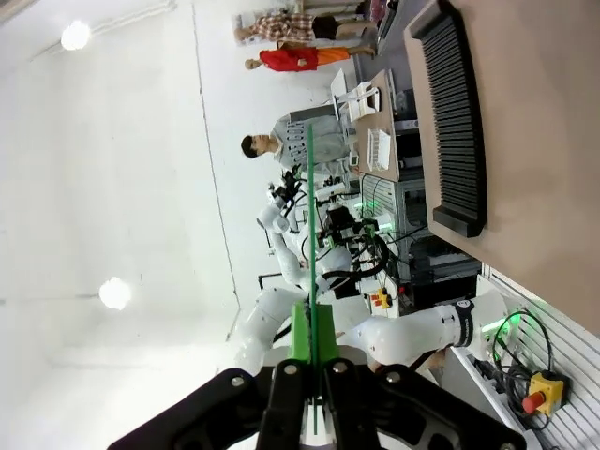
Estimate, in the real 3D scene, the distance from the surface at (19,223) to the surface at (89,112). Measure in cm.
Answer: Somewhere around 227.9 cm.
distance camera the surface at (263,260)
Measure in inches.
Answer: The surface at (263,260) sits about 212.1 in away.
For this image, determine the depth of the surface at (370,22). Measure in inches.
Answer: Looks like 137.8 in.
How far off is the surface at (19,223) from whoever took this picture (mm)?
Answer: Maybe 4256 mm.
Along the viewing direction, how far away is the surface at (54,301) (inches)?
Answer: I'd say 187.6 in.
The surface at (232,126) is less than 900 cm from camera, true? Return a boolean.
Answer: True
